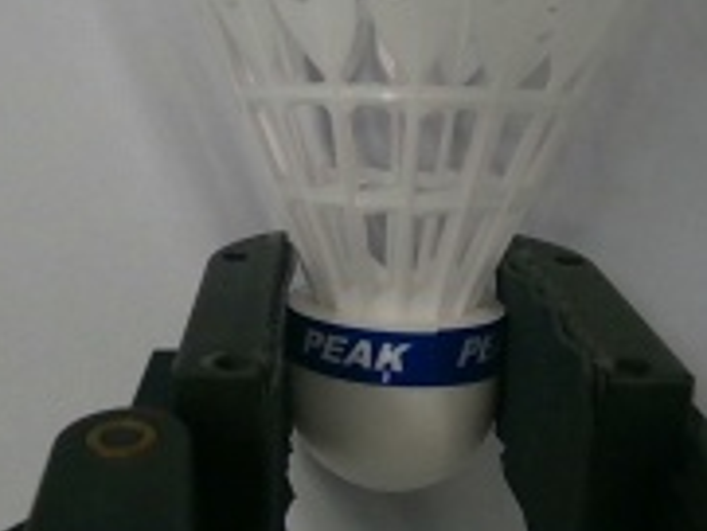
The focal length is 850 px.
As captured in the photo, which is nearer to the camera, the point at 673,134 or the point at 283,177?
the point at 283,177

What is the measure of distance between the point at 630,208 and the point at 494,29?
0.054 meters

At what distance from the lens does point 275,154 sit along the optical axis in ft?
0.254

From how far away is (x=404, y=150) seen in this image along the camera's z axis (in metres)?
0.072

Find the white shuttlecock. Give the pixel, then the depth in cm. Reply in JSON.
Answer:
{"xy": [419, 5], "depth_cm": 6.7}

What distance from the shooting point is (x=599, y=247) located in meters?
0.115

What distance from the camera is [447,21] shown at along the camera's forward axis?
0.222ft

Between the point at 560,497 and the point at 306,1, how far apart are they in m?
0.048

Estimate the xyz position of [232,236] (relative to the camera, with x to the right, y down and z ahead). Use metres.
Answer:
(-0.017, -0.004, 0.119)

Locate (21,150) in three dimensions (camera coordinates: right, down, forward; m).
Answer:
(-0.049, -0.017, 0.123)

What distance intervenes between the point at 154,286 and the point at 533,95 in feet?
0.217

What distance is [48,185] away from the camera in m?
0.122

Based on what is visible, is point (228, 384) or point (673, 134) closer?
point (228, 384)

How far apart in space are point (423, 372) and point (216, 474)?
21 mm

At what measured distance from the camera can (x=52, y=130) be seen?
0.122 m

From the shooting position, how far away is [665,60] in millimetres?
116

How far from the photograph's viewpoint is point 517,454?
8.7 centimetres
